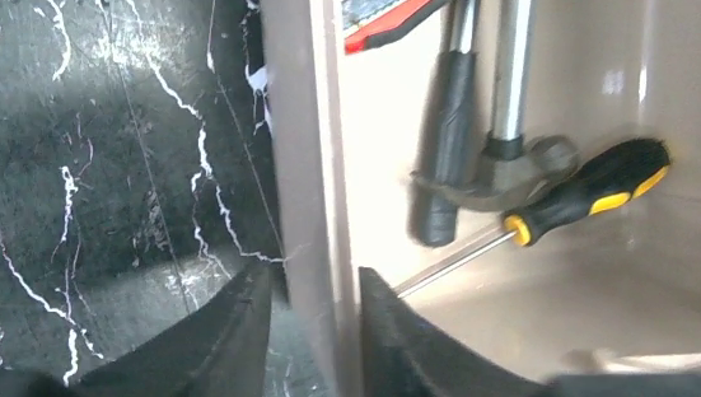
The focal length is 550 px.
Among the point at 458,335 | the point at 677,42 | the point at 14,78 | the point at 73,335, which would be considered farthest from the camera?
the point at 677,42

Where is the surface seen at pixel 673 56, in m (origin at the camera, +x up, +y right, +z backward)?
(0.064, 0.146, -0.257)

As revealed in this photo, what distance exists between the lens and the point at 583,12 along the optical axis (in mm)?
254

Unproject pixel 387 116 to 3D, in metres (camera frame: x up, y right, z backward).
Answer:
(0.034, 0.015, -0.231)

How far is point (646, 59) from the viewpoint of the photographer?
266 millimetres

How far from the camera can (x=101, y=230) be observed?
197 mm

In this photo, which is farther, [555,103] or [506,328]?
[555,103]

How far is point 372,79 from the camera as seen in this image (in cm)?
22.5

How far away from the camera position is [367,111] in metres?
0.23

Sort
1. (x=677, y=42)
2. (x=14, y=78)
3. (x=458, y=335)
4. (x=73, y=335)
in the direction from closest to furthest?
(x=14, y=78) → (x=73, y=335) → (x=458, y=335) → (x=677, y=42)

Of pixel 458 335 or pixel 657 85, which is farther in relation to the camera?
pixel 657 85

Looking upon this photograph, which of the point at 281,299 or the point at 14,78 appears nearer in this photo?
the point at 14,78

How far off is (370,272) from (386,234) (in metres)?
0.11

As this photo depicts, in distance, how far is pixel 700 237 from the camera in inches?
10.10

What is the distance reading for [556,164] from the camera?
9.67 inches

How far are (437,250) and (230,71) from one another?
0.388ft

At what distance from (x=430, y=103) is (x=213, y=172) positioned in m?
0.10

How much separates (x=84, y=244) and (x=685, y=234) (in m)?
0.26

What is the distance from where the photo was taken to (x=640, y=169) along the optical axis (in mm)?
257

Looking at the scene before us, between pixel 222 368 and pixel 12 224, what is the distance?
14.8 centimetres

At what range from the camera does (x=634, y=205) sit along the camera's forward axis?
0.28 meters

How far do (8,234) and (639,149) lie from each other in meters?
0.27

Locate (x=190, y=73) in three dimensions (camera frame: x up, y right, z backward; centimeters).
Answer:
(4.6, -5.9, -20.1)
